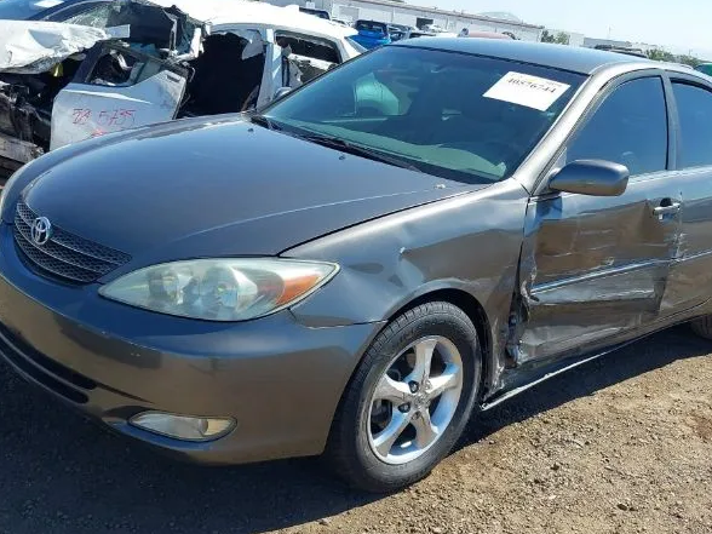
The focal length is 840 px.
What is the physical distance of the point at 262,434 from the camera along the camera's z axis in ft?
8.88

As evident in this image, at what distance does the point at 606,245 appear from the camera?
370 cm

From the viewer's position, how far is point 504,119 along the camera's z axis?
3676 millimetres

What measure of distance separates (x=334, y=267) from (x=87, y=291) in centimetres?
79

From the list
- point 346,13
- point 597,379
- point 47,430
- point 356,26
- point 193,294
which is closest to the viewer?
point 193,294

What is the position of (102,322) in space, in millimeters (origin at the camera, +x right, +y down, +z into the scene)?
(-778, 172, 2634)

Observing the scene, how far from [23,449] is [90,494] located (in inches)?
15.4

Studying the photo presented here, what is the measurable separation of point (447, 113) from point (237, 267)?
1549mm

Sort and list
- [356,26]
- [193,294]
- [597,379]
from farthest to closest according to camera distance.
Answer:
[356,26] > [597,379] > [193,294]

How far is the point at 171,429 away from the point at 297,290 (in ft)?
1.92

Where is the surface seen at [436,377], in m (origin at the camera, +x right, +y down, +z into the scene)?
(0.31, 0.42, 3.18)

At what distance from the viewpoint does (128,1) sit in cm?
835

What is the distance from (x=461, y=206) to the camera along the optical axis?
10.3 feet

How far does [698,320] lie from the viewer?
5.13 m

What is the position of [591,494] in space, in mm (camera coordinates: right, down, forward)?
(956, 924, 3369)

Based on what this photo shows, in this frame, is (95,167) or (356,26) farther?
(356,26)

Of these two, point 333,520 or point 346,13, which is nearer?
point 333,520

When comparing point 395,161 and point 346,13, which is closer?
point 395,161

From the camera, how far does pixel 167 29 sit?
314 inches

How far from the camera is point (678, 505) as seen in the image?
3.38m

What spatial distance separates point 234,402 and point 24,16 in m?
7.54

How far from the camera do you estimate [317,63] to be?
7.60 meters

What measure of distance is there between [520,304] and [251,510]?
131 centimetres
